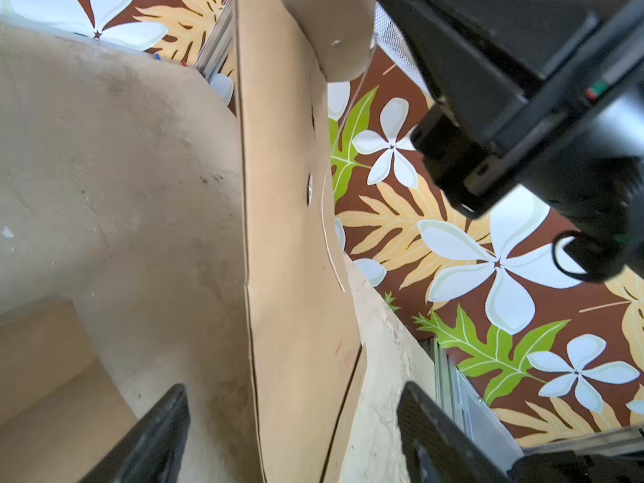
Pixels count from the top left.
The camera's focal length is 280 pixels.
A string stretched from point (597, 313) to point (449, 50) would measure 0.600 m.
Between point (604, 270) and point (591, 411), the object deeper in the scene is point (591, 411).
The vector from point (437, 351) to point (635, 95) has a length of 0.572 m.
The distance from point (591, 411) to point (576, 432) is 0.055 m.
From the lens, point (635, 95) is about 0.116 m away.
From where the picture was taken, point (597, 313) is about 0.515 m away.
